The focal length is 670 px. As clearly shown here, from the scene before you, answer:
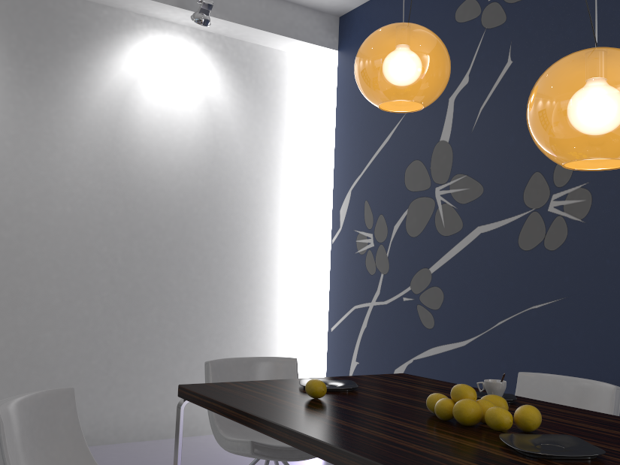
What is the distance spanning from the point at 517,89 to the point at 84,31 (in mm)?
3091

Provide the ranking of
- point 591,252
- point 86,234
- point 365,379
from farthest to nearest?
1. point 86,234
2. point 591,252
3. point 365,379

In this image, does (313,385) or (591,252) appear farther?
(591,252)

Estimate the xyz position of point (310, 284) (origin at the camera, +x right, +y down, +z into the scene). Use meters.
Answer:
(0.00, 0.45, 5.79)

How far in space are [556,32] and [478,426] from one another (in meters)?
2.61

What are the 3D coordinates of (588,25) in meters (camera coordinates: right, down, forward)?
(1.51, -1.12, 3.56)

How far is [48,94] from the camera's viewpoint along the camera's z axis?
473cm

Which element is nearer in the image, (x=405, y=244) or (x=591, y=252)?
(x=591, y=252)

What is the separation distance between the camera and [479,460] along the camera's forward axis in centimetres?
158

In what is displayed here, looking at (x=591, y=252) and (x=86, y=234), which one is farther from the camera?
(x=86, y=234)

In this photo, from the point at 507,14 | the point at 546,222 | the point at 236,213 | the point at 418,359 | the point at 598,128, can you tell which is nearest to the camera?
the point at 598,128

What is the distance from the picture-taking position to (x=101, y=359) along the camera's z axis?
15.9ft

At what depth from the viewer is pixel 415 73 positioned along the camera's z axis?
2308 mm

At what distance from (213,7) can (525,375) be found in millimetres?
3550

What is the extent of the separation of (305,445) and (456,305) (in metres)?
2.64

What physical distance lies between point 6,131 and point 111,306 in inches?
55.6

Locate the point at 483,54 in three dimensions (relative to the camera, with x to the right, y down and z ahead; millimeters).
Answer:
(1112, -1141, 4217)

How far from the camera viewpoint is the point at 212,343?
5.29 metres

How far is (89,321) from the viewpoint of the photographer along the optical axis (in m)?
4.81

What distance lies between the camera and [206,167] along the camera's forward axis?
5.33 meters

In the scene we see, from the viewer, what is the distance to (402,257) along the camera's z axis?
4756mm

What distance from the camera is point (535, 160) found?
3.80 meters

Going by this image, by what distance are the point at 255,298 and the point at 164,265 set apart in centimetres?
82
